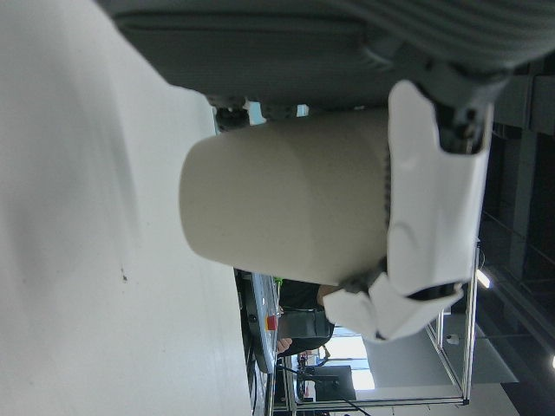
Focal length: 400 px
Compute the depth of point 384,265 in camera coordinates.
10.5 centimeters

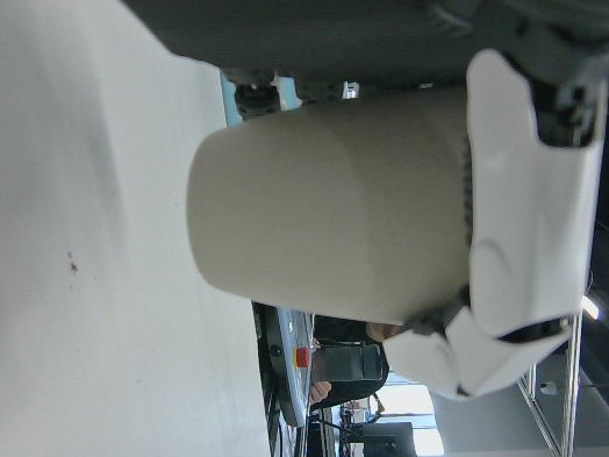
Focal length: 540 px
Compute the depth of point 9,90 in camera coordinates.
19.9 centimeters

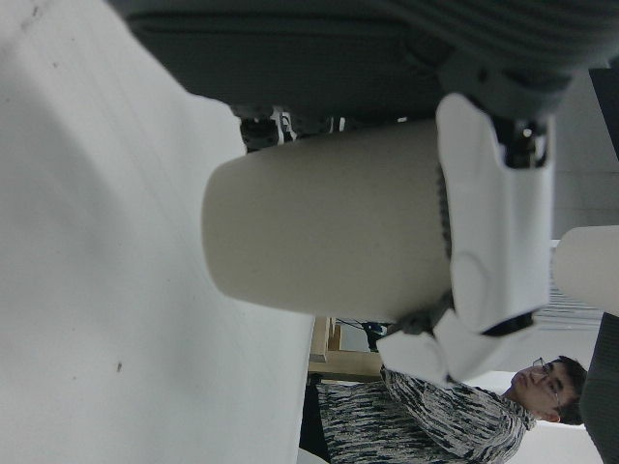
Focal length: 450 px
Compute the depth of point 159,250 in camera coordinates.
39.4 centimeters

